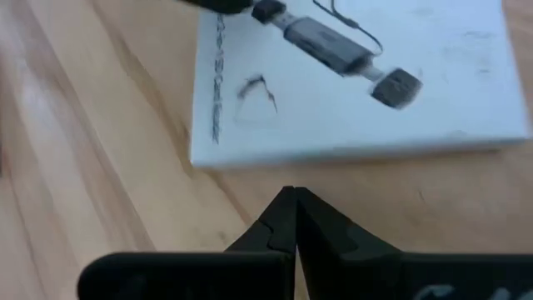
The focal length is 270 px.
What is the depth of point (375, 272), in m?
0.041
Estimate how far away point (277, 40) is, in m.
0.112
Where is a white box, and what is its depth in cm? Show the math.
Pixel: (443, 37)
Opposite edges: (195, 88), (516, 69)
Size in the image = sqrt((516 - 195)^2 + (88 - 69)^2) = 322 px
Real size ≈ 11.5 cm
Distance = focal length * real size / size in the image = 270 * 11.5 / 322 = 9.6 cm
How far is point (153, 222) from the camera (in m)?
0.118
